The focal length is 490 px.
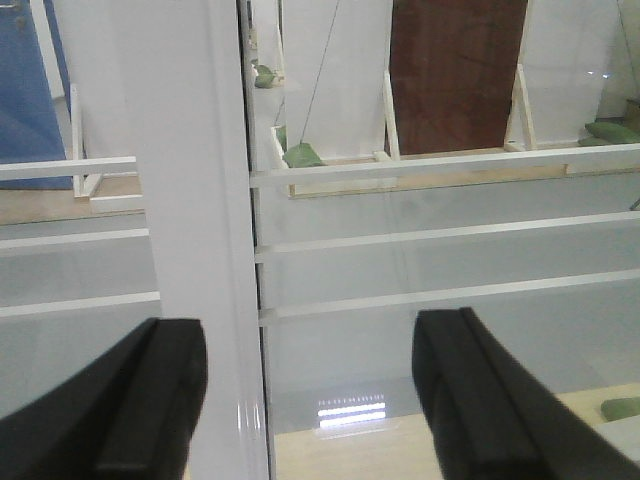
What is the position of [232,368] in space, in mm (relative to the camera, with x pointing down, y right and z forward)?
(134, -74, 446)

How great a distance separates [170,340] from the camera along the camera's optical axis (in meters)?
0.102

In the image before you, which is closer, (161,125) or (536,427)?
(536,427)

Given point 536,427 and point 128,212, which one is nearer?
point 536,427

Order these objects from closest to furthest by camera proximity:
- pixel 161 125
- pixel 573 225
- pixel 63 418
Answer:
pixel 63 418 → pixel 161 125 → pixel 573 225

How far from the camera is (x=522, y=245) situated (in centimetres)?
45.1

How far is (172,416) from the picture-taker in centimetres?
8.6

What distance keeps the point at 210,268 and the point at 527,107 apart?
11.38 inches

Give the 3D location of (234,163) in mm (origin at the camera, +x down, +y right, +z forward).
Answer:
(-42, -59, 369)

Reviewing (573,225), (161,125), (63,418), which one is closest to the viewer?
(63,418)

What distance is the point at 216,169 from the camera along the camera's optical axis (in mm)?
368

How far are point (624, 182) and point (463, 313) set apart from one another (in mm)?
413

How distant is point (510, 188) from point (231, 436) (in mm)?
346

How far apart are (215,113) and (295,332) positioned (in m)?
0.211

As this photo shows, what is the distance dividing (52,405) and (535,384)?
0.265ft

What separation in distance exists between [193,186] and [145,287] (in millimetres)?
104

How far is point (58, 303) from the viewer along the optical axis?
430 mm

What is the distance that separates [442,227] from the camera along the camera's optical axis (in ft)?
1.414

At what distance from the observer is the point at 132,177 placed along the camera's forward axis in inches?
15.13

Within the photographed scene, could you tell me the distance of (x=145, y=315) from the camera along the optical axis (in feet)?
1.410

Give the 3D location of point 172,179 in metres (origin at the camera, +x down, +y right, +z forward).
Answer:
(-0.030, -0.105, 0.367)

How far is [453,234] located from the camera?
0.435 metres
